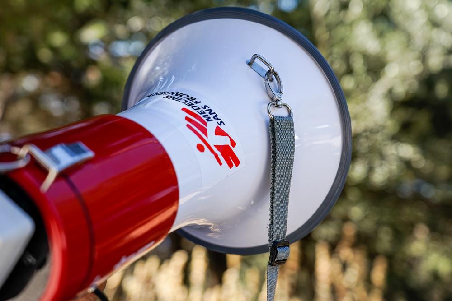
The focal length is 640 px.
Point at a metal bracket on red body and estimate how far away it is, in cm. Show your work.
Position in the image: (56, 159)
Edge pixels: (19, 158), (93, 152)
Span in the image = sqrt((93 - 19)**2 + (158 - 152)**2) = 74 px
True span ~ 4.9 cm
Distance from the camera = focal length * true span / span in the image = 640 * 4.9 / 74 = 42.4 cm
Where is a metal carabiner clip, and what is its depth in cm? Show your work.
Position in the image: (268, 78)
Edge pixels: (254, 54), (282, 105)
Span in the image = sqrt((282 - 254)**2 + (105 - 54)**2) = 58 px
True span ~ 5.1 cm
Distance from the camera = focal length * true span / span in the image = 640 * 5.1 / 58 = 56.3 cm
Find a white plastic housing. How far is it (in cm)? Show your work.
Position in the image: (246, 117)
Edge pixels: (192, 23), (288, 234)
Span in the image = sqrt((288 - 192)**2 + (234 - 23)**2) = 232 px
True span ~ 20.8 cm
Distance from the camera = focal length * true span / span in the image = 640 * 20.8 / 232 = 57.4 cm
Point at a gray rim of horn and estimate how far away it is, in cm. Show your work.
Position in the image: (328, 74)
Edge pixels: (221, 7), (317, 224)
Span in the image = sqrt((317 - 221)**2 + (224 - 7)**2) = 237 px
True span ~ 22.0 cm
Distance from the camera = focal length * true span / span in the image = 640 * 22.0 / 237 = 59.4 cm
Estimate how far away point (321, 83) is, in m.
0.581
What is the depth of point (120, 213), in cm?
44.1
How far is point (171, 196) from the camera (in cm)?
47.7
